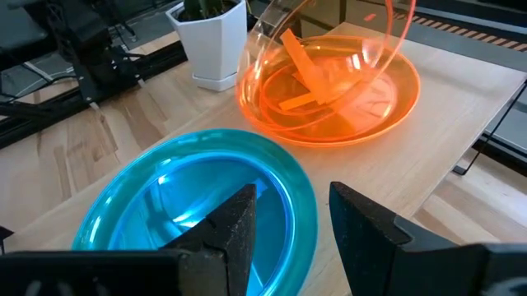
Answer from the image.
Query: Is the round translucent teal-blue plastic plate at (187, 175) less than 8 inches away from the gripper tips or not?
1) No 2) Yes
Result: 2
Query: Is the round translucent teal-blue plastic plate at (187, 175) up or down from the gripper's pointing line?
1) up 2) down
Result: 2
